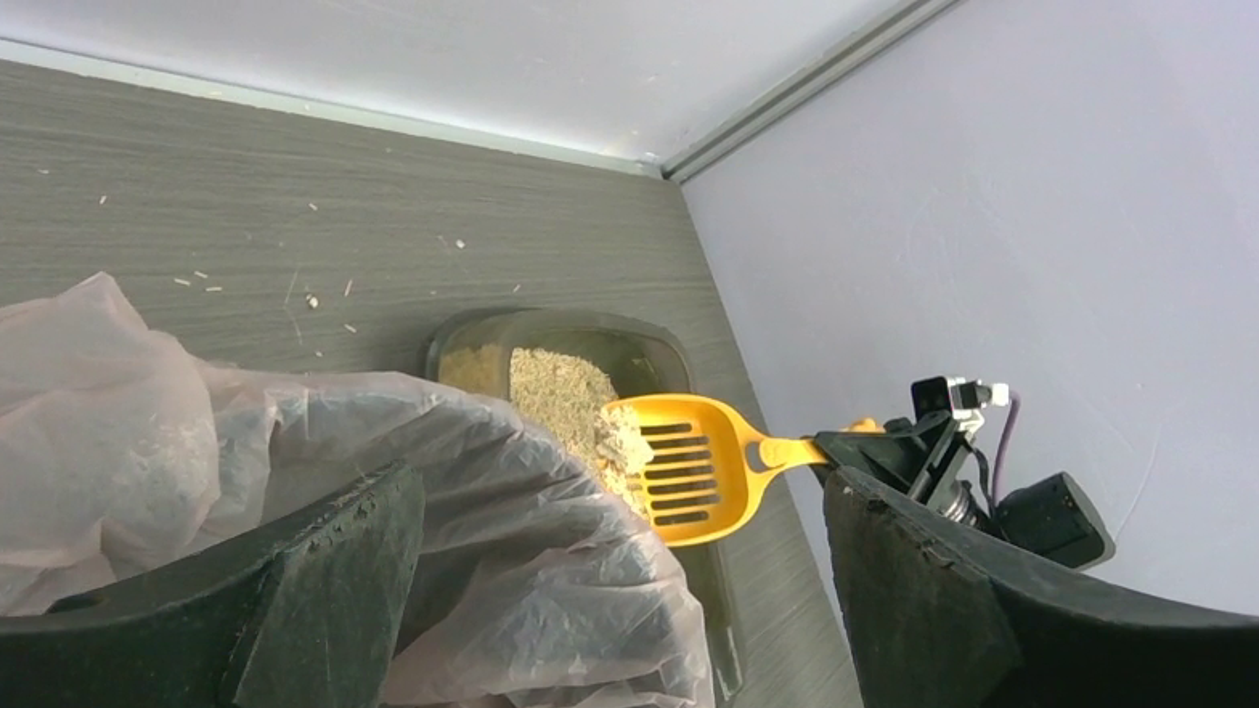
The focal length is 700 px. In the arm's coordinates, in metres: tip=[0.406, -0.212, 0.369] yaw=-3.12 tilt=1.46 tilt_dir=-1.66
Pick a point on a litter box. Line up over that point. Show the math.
Litter box: pixel (601, 329)
Going straight down, the gripper lands at: (165, 667)
Gap right in the picture ≈ 0.197 m
Gap up in the picture ≈ 0.258 m
Picture right, in the arm's axes = (cos(yaw), sin(yaw)) = (cos(-3.12), sin(-3.12)) = (-1.000, -0.022)
Picture up, in the arm's axes = (-sin(yaw), cos(yaw)) = (0.022, -1.000)
Move = gap right × picture right + gap up × picture up = 0.197 × (-1.000, -0.022) + 0.258 × (0.022, -1.000) = (-0.191, -0.262) m
Target = tip + move = (0.406, -0.212) + (-0.191, -0.262) = (0.215, -0.474) m
Distance to move = √((-0.191)² + (-0.262)²) = 0.324 m
Already lined up (within 0.02 m)? 0.324 ≥ 0.02, so no
